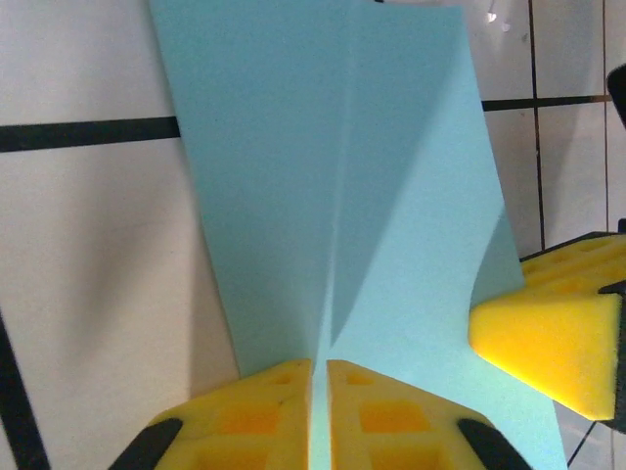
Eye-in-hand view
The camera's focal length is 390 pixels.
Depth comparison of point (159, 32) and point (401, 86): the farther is point (401, 86).
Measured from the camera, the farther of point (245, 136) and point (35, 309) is point (245, 136).
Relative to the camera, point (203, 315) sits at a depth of 7.9 centimetres.
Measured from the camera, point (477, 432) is 6.1 centimetres away.
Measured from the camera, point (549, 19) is 17.6 centimetres away.
